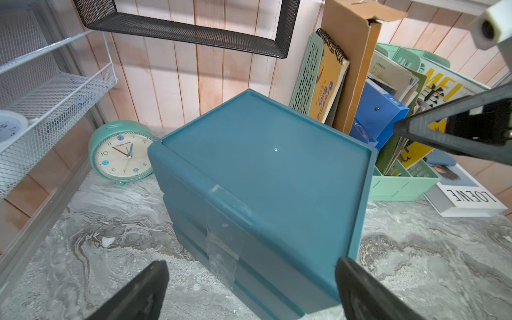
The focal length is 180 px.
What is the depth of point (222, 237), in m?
0.18
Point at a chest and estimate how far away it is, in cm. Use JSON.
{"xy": [263, 172], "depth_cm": 17.7}
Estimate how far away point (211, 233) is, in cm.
19.0
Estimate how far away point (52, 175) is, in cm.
40.4
